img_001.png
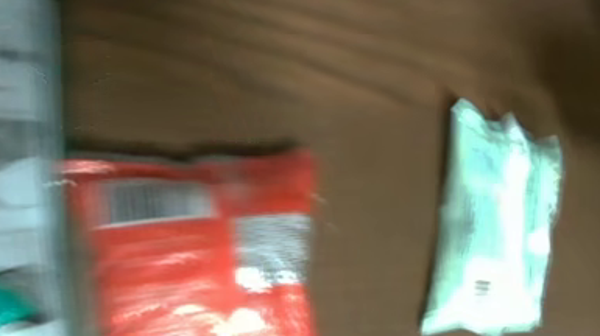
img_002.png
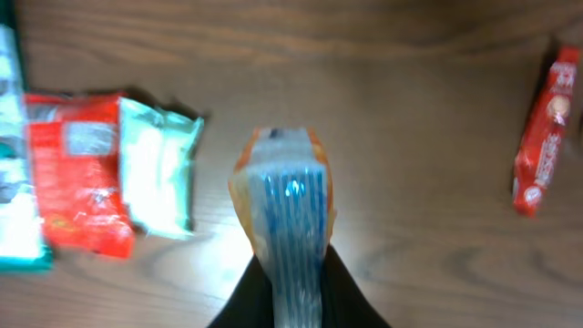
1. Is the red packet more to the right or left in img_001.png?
left
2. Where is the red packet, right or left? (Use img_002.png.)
right
